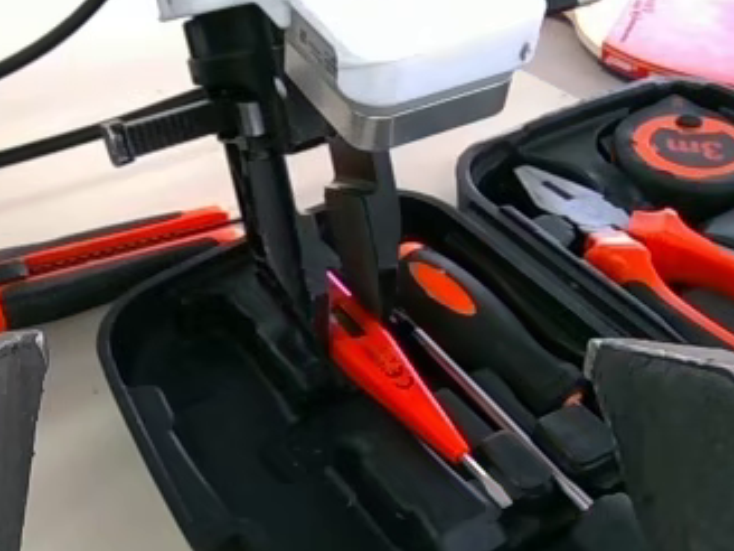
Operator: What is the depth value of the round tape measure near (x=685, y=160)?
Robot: approximately 34.1 cm
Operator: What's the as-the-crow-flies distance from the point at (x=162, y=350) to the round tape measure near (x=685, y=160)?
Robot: approximately 20.0 cm
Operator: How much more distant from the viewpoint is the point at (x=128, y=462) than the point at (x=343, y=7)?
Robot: approximately 8.4 cm
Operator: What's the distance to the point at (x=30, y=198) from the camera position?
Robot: approximately 36.9 cm
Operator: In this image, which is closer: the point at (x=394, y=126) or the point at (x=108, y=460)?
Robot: the point at (x=394, y=126)
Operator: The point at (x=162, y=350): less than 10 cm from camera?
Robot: no
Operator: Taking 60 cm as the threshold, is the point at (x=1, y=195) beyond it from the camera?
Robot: no
